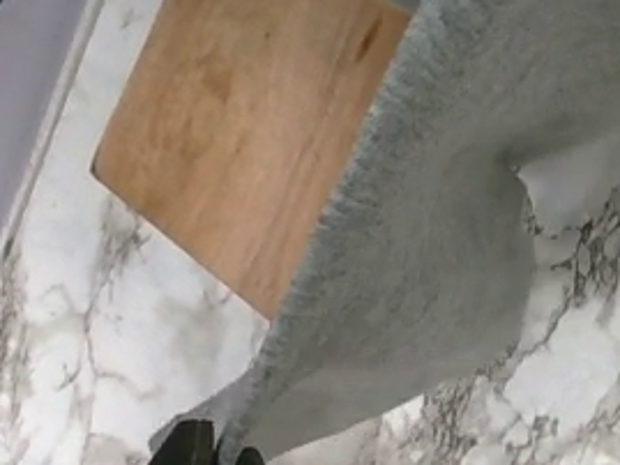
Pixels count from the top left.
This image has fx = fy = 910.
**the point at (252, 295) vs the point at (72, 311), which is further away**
The point at (72, 311).

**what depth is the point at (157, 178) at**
52.4 cm.

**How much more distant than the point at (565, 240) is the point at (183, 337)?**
10.8 cm.

